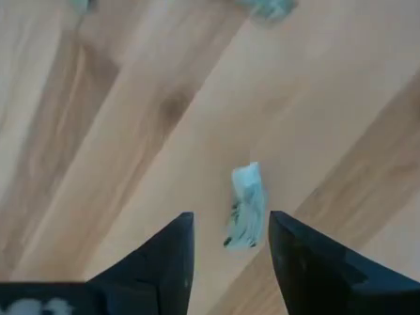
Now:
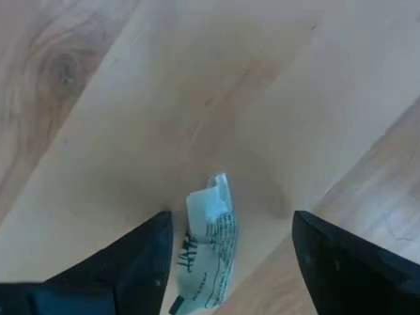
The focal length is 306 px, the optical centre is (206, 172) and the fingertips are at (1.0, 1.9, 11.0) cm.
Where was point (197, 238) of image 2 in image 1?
[241, 199]
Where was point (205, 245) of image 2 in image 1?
[245, 204]
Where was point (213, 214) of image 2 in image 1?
[249, 185]
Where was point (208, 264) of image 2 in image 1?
[247, 216]
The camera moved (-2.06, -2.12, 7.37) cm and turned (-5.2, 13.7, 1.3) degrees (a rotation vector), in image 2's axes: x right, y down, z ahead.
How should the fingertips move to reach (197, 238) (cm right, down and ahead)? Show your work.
Match in image 1: (241, 199)
Lens distortion: small
Corrected for the turn = (241, 199) rotated by (5.2, -13.7, -1.3) degrees = (168, 171)
Disparity in y = 171 − 238 = -67 px
Pixels from centre = 171 − 172 = -1 px
Depth = (focal length × move down − pixels from centre × move ahead) ÷ disparity = (306 × (-2.12) − (-1) × 7.37) ÷ (-67) = (-648.72 − (-7.37)) ÷ (-67) = -641.35 ÷ (-67) = 9.6 cm
Right of the camera = (x − centre x) × depth ÷ focal length = (197 − 206) × 9.6 ÷ 306 = -0.3 cm
Down from the camera = (y − centre y) × depth ÷ focal length = (238 − 172) × 9.6 ÷ 306 = 2.1 cm
Offset = (right, down, depth) − fingertips = (-0.3, 2.1, 9.6) − (1.0, 1.9, 11.0) = (-1.3, 0.2, -1.4) cm
Between the fingers? yes
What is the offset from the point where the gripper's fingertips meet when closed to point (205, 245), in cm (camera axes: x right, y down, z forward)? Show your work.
Match in image 1: (245, 204)
Lens distortion: small
Corrected for the turn = (245, 204) rotated by (5.2, -13.7, -1.3) degrees = (172, 176)
Disparity in y = 176 − 245 = -69 px
Pixels from centre = 176 − 172 = 4 px
Depth = (focal length × move down − pixels from centre × move ahead) ÷ disparity = (306 × (-2.12) − 4 × 7.37) ÷ (-69) = (-648.72 − 29.48) ÷ (-69) = -678.2 ÷ (-69) = 9.8 cm
Right of the camera = (x − centre x) × depth ÷ focal length = (205 − 206) × 9.8 ÷ 306 = 0.0 cm
Down from the camera = (y − centre y) × depth ÷ focal length = (245 − 172) × 9.8 ÷ 306 = 2.3 cm
Offset = (right, down, depth) − fingertips = (0.0, 2.3, 9.8) − (1.0, 1.9, 11.0) = (-1.0, 0.4, -1.2) cm
Between the fingers? yes
